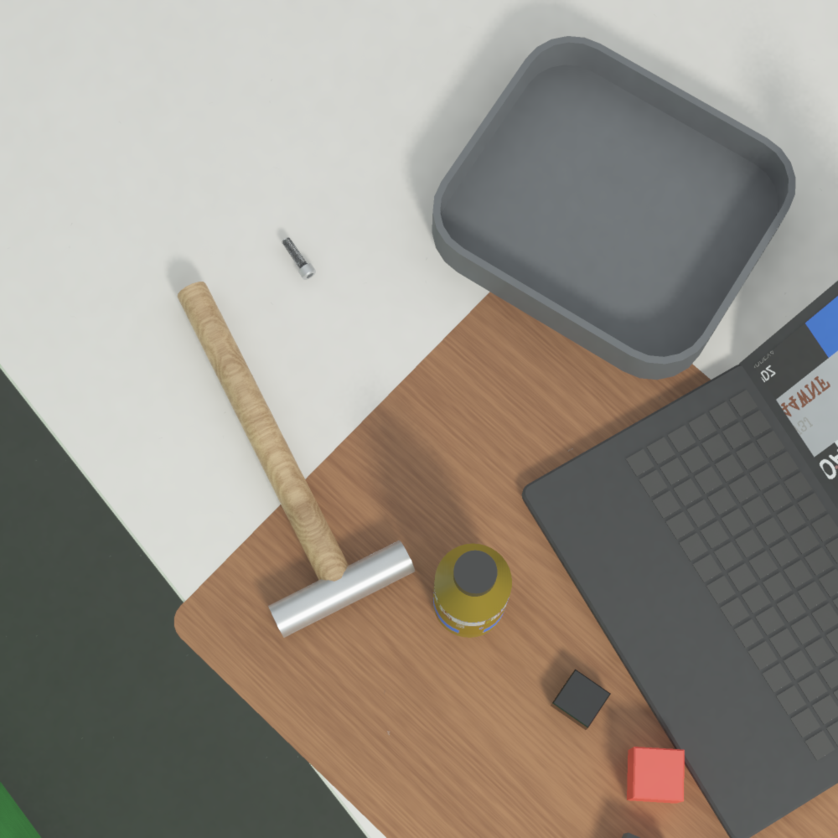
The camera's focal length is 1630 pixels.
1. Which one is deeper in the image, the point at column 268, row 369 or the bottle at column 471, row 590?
the point at column 268, row 369
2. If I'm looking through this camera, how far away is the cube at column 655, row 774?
approximately 117cm
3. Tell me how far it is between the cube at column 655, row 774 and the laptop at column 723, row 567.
approximately 17cm
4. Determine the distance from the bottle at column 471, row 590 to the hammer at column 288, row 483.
approximately 19cm
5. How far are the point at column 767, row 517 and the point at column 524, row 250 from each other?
approximately 29cm
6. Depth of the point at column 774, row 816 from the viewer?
approximately 118cm
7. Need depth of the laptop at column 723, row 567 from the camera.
approximately 123cm
